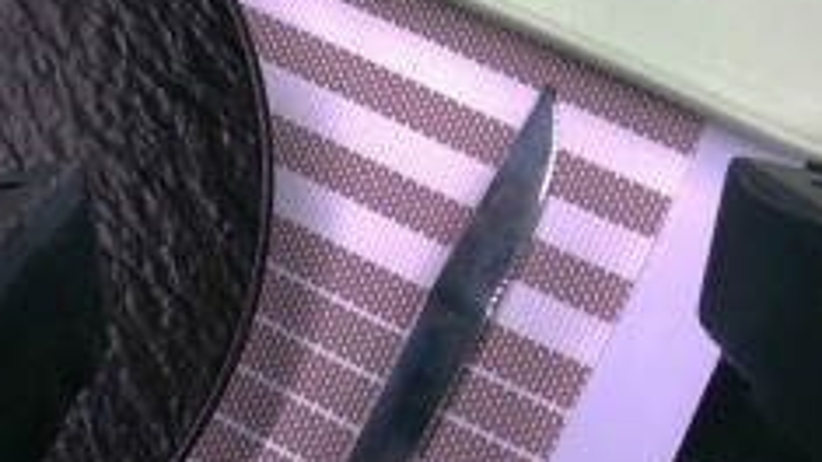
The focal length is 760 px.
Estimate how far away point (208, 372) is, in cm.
16.4
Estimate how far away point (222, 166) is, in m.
0.172
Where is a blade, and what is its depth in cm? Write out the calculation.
Pixel: (470, 281)
Edges: (435, 281), (491, 309)
Apparent size = √((491 - 435)² + (309 - 281)²) = 63 px
Physical size ≈ 1.5 cm
Depth = focal length · physical size / apparent size = 760 · 1.5 / 63 = 18.1 cm
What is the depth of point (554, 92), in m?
0.185
